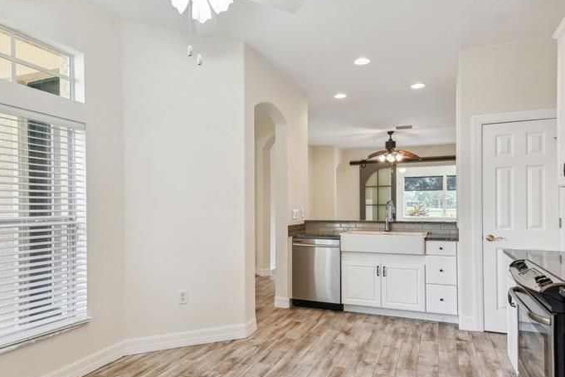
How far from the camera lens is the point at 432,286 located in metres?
3.97

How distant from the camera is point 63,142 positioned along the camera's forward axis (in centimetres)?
265

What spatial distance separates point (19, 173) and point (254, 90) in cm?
204

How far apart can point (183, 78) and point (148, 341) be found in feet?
7.18

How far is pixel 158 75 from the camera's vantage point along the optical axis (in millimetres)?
3207

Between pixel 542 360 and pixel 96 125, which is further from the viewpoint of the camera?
pixel 96 125

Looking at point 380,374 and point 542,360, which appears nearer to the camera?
point 542,360

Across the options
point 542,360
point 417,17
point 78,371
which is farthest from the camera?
point 417,17

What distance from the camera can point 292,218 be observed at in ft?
14.9

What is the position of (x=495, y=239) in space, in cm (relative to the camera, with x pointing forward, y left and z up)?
(358, -194, -47)

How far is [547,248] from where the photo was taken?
135 inches

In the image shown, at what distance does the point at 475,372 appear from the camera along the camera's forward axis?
2742 millimetres

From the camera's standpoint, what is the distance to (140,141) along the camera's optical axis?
10.2 ft

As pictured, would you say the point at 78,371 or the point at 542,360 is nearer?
the point at 542,360

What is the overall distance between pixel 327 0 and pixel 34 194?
237cm

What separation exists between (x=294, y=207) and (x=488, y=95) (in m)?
2.27

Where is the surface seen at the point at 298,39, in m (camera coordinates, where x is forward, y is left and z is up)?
(3.43, -0.13, 1.28)

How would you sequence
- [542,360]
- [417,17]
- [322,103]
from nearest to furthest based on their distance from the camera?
[542,360] < [417,17] < [322,103]

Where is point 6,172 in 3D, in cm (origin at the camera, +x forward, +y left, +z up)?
(229, 165, 9)

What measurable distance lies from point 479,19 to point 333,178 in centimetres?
608

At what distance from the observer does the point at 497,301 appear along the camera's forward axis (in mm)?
3560

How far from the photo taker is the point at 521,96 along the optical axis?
354 centimetres

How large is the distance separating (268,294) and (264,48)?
123 inches
